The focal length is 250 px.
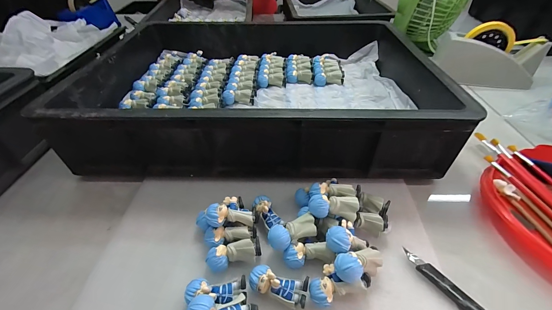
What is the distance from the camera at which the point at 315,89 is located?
53.5 cm

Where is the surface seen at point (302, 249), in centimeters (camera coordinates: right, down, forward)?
(3.1, 10.8, 28.3)

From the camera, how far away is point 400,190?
0.373 m

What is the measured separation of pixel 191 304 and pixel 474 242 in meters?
0.344

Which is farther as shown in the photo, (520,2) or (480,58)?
(520,2)

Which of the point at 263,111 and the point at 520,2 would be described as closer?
the point at 263,111

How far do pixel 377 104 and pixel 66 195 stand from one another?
55.8cm

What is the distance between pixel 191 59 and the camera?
1.958 ft

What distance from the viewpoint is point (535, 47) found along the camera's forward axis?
0.553m

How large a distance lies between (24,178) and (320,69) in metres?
0.578

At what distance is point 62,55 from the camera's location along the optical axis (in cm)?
58.5

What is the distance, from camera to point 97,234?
327 mm

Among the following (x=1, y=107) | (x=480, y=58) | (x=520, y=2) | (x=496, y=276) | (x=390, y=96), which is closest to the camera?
(x=496, y=276)

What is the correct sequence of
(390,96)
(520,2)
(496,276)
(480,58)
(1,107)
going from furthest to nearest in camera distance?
(520,2) > (480,58) > (390,96) > (1,107) > (496,276)

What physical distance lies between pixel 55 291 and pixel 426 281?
0.410 metres

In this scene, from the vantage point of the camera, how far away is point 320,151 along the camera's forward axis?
0.355 m

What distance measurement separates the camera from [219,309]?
22.9 centimetres

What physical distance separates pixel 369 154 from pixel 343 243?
0.481 feet

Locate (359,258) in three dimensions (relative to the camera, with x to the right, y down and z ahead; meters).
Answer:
(0.087, 0.107, 0.257)

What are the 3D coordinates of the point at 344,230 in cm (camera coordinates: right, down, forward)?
(7.4, 8.3, 27.0)

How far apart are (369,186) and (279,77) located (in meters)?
0.294

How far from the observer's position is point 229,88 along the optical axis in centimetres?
49.9

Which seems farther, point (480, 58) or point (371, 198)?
point (480, 58)
